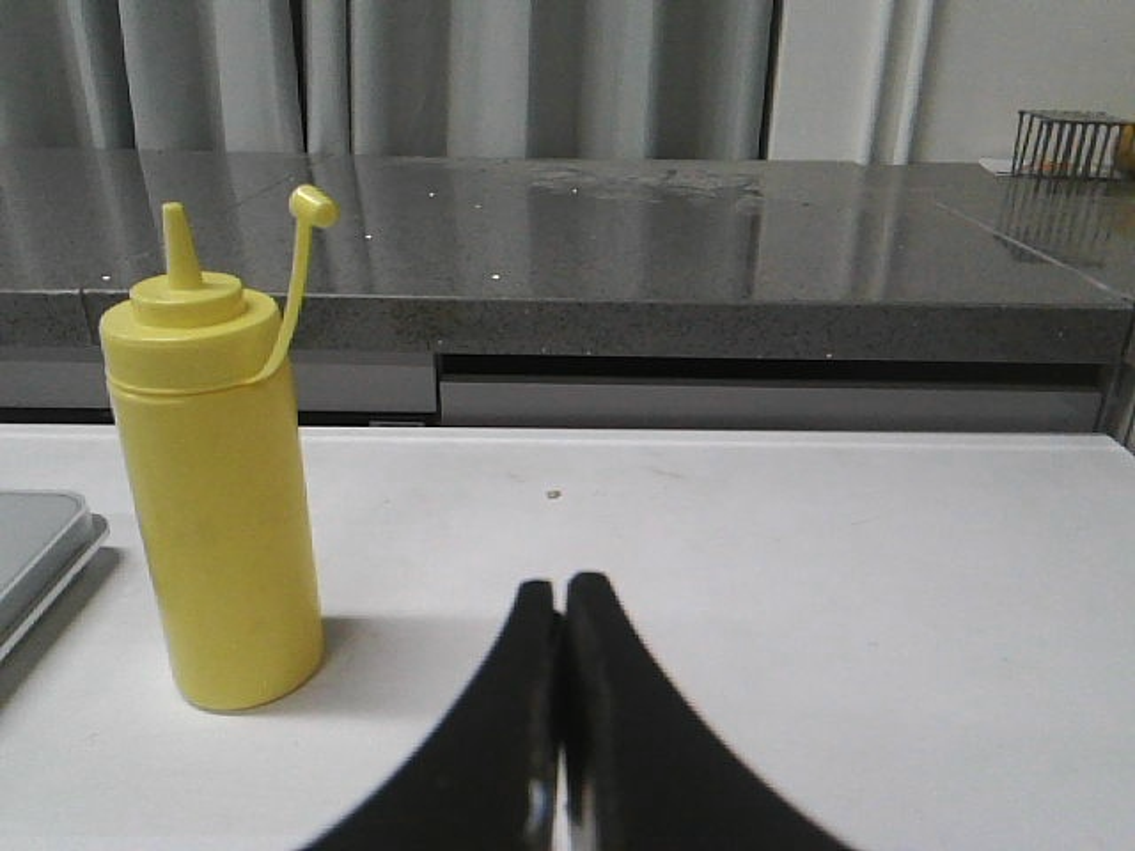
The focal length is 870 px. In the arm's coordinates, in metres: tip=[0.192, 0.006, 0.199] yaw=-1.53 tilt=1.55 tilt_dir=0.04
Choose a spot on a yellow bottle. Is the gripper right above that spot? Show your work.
Yellow bottle: at (195, 350)
Where the gripper would land: below the picture
Offset right in the picture ≈ -0.128 m
Offset up in the picture ≈ 0.188 m
Picture right, in the arm's axes = (cos(yaw), sin(yaw)) = (cos(-1.53), sin(-1.53)) = (0.041, -0.999)
Picture up, in the arm's axes = (-sin(yaw), cos(yaw)) = (0.999, 0.041)
Move = offset right × picture right + offset up × picture up = -0.128 × (0.041, -0.999) + 0.188 × (0.999, 0.041) = (0.183, 0.136) m
Goal = tip + move = (0.192, 0.006) + (0.183, 0.136) = (0.375, 0.142) m
Length of the move = √(0.183² + 0.136²) = 0.228 m
Lined up (within 0.02 m)? 0.228 ≥ 0.02, so no
